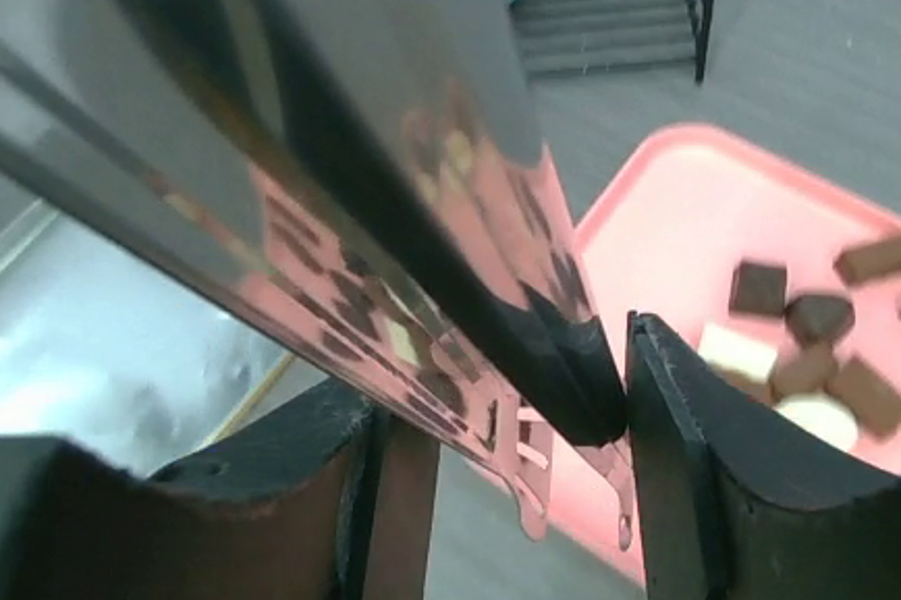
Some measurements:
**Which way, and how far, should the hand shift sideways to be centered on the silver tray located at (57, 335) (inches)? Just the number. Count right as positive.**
-10.1

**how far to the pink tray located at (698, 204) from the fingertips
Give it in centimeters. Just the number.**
29.7

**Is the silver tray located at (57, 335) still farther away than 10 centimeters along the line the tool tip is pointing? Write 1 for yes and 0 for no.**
1

